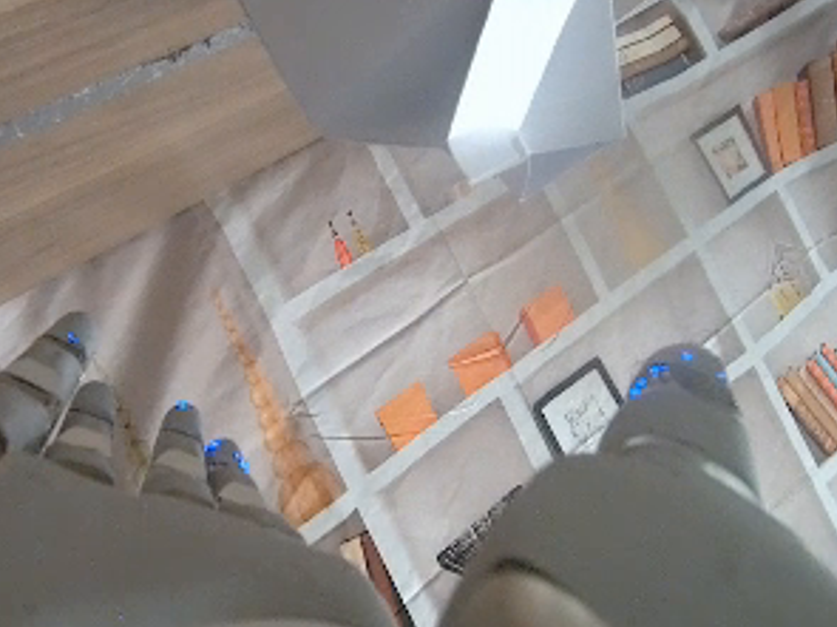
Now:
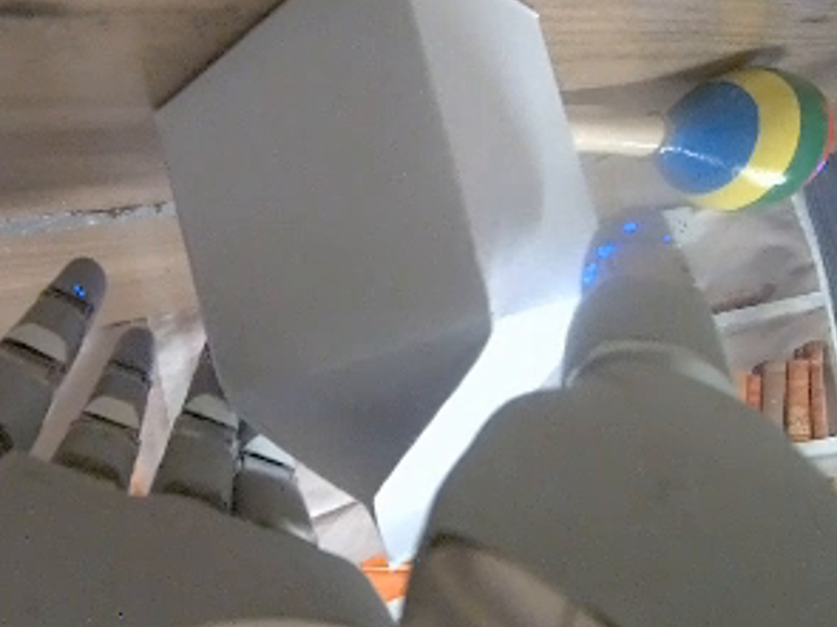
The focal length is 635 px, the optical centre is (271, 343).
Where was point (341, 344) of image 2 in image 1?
[398, 26]
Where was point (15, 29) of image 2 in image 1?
out of view
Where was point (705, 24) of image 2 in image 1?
out of view
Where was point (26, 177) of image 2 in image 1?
[111, 28]
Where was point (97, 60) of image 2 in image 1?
out of view
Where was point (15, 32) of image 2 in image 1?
out of view
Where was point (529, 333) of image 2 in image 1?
out of view
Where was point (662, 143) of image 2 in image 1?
out of view
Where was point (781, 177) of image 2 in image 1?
out of view
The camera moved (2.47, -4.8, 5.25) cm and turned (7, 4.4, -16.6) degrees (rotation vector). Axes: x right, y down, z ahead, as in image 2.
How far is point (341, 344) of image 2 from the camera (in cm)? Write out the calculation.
Match in image 1: (398, 26)
Lens distortion: small, but non-square pixels can throw off triangulation
Depth ≈ 13.3 cm
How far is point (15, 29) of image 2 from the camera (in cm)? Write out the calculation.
Match in image 1: out of view, so can't triangulate
Depth ≈ 12.3 cm
